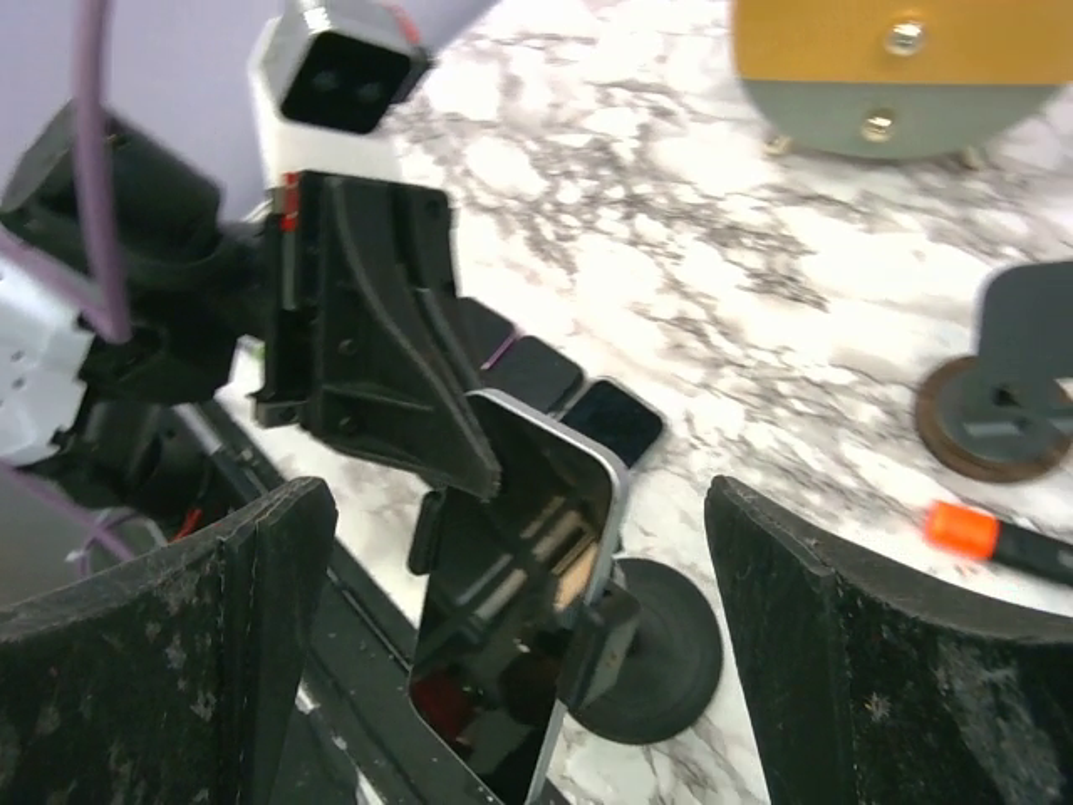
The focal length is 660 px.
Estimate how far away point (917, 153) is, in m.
0.505
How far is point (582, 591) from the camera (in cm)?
20.3
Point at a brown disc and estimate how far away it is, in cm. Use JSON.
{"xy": [978, 468], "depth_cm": 41.2}
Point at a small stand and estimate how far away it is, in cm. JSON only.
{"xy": [993, 415], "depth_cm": 37.5}
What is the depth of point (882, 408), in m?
0.452
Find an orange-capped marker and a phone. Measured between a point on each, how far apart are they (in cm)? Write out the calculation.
Orange-capped marker: at (969, 532), depth ≈ 39.0 cm
Phone: at (523, 557), depth ≈ 21.9 cm
Offset across the image ≈ 26.4 cm
Depth offset = 39.0 - 21.9 = 17.1 cm
Distance = √(offset across the image² + depth offset²) = √(26.4² + 17.1²) = 31.5 cm
